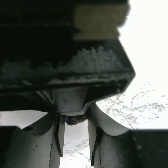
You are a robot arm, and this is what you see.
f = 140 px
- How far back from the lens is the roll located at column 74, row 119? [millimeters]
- 132 mm
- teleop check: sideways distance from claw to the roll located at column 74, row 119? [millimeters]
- left: 2 mm
